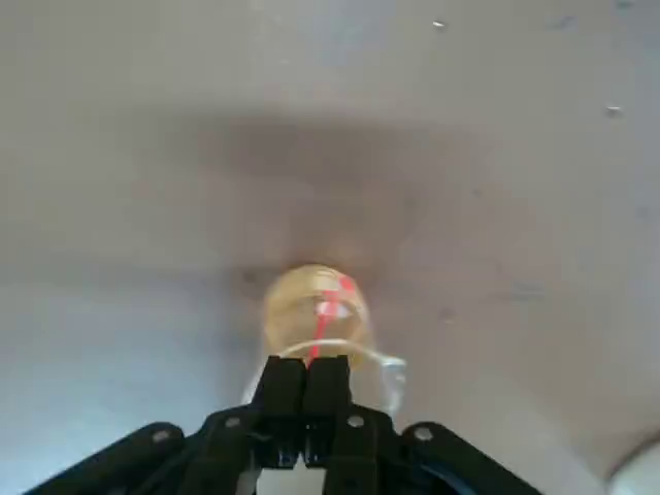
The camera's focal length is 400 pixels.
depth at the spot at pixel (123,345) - 0.290 metres
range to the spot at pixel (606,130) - 0.250 metres
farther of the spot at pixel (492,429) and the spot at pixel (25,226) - the spot at pixel (492,429)
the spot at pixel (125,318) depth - 0.280 metres
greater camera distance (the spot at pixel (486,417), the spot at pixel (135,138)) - the spot at pixel (486,417)
